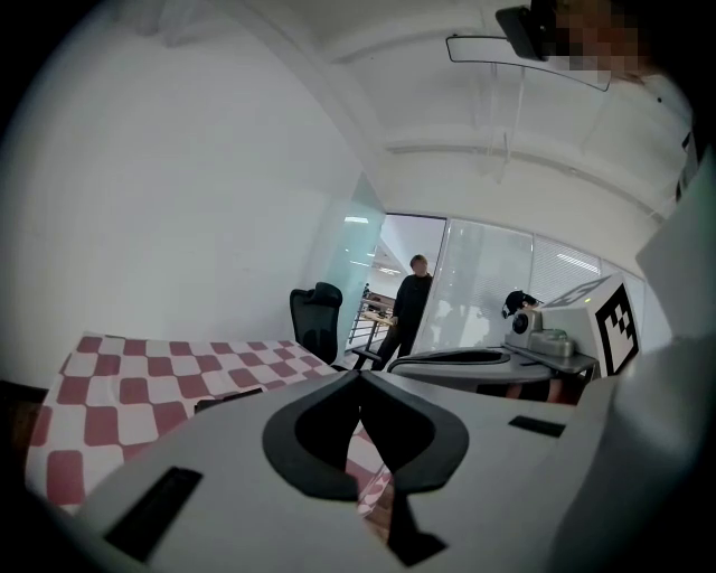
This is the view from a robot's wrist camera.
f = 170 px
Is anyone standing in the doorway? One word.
Yes
How far is point [401, 155] from point [258, 379]? I need it in meters. A rough figure will do.
3.21 metres.
Please compute the straight-line distance between the black office chair seen at [317, 319] and point [265, 149]. I need it in meters. A rough figure will do.
1.25 metres.
Tell me if the black office chair seen at [317, 319] is beyond 0.6 metres from the camera.
Yes.
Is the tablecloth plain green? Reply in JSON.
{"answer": "no"}
what depth is point [291, 284] at
I need it in meters. A rough figure will do.
1.38 metres.
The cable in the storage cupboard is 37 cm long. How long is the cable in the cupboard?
The cable in the cupboard is 37 cm long.
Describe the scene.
A wide fisheye view shows a white-walled room with a checked red-and-white cloth on a table and a black office chair behind it. A person in dark clothes stands by an open doorway next to glass panels. Dark gripper jaws are in the foreground, and a white device with a black-and-white marker is on the right.
